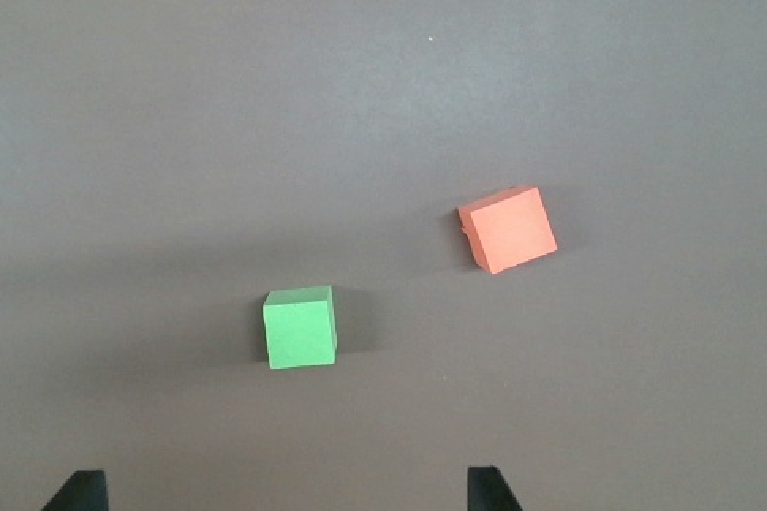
(1) How far is the orange block displaced sideways from the gripper fingers? Round it.
Solution: Right: 17 cm.
(2) Q: how far are the fingertips from the green cube? Round it.
Solution: Roughly 39 cm.
(3) In the wrist camera's image, what's the vertical gap between the orange block and the gripper's pointing direction? Round it.
Solution: Up: 4 cm.
(4) Tell me the along-axis distance from the gripper's tips to the orange block. Round it.
Solution: Roughly 37 cm.
